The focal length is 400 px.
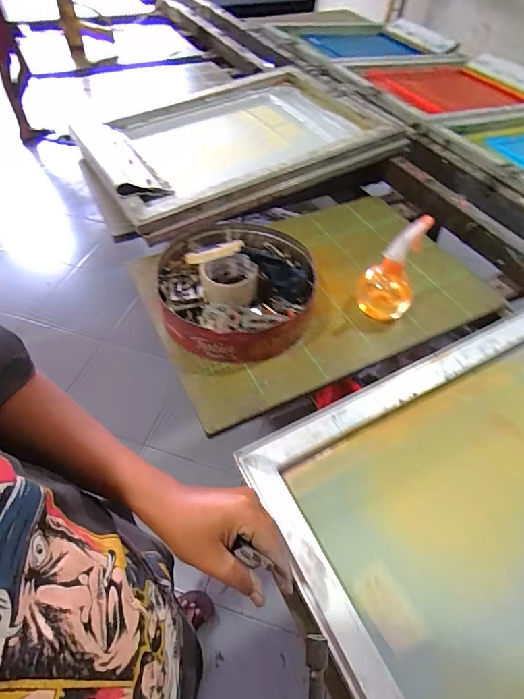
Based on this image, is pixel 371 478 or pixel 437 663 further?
pixel 371 478

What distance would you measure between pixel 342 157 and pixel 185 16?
4.637ft

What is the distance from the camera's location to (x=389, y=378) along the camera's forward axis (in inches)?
22.60

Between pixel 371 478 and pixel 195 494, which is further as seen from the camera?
pixel 371 478

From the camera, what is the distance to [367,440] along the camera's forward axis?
1.768 feet

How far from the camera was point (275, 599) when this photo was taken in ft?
3.842

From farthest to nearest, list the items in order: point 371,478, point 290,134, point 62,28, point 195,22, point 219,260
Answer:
point 195,22
point 62,28
point 290,134
point 219,260
point 371,478

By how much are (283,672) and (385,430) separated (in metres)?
0.938

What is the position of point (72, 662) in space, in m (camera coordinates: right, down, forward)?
(-0.112, 0.186, 0.237)

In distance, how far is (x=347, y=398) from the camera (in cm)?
55.3

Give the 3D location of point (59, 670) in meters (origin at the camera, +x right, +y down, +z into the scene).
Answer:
(-0.116, 0.185, 0.229)

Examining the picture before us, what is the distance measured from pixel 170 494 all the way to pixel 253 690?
1.057 metres

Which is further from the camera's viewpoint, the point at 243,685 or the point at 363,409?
the point at 243,685

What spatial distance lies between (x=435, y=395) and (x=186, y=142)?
0.824 m

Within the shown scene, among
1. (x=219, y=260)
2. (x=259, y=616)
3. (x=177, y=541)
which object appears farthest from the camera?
(x=259, y=616)

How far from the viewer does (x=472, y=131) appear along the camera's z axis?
1.101m

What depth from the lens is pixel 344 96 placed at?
1028 millimetres

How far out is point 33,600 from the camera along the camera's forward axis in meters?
0.238

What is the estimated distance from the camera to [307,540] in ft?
1.461

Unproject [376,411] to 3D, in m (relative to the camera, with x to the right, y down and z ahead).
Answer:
(0.153, 0.082, 0.533)

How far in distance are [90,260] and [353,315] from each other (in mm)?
2192

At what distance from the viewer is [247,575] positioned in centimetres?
33.0

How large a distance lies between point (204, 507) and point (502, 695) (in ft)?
1.117
